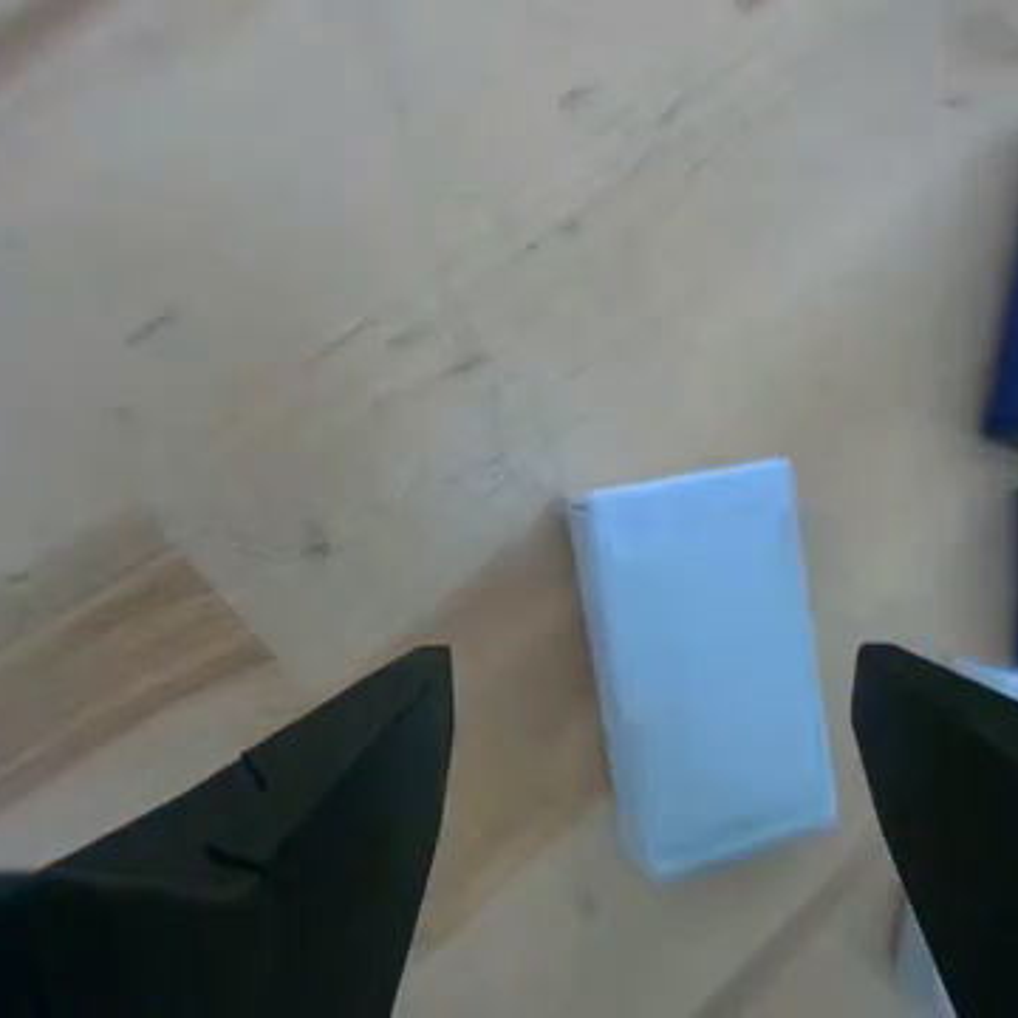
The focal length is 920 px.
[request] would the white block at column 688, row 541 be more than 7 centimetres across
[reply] No
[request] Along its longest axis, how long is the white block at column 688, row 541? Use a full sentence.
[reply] The length of the white block at column 688, row 541 is about 6.1 centimetres.
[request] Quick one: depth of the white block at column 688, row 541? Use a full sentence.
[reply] The white block at column 688, row 541 sits 14.1 centimetres from the camera.
